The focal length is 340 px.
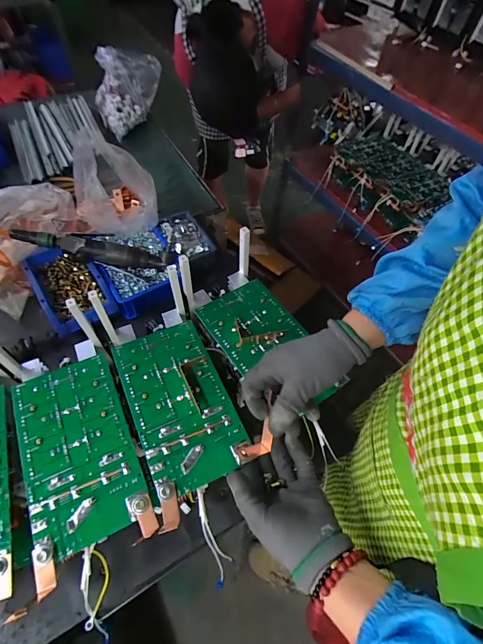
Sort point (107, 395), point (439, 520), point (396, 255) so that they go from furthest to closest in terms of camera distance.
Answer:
point (107, 395) → point (396, 255) → point (439, 520)

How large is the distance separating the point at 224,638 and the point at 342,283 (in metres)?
1.36

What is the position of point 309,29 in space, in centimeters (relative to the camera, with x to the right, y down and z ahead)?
(22.0, -94.7, 110.7)

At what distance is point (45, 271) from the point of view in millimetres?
674

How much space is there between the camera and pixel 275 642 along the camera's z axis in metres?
1.02

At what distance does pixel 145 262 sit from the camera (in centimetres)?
67.1

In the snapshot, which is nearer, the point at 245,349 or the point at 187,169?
the point at 245,349

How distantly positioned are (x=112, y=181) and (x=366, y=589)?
2.774ft

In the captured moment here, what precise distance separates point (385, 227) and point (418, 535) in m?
1.09

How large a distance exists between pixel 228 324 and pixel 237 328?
0.02 m

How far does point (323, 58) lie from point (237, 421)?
114.6cm

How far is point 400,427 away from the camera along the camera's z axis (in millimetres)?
326

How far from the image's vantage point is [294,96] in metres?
1.14

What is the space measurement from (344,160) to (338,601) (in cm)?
125.7

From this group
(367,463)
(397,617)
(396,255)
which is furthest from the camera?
(367,463)

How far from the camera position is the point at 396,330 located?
355mm

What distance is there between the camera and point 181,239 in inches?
29.66

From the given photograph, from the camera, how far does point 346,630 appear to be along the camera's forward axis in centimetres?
29.1

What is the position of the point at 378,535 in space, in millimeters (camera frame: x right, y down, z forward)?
(154, 241, 386)

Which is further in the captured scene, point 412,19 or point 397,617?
point 412,19

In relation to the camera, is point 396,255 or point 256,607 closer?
point 396,255

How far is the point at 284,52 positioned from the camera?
1130 millimetres

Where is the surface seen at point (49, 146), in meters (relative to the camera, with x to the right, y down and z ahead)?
(-0.543, -0.498, 0.969)
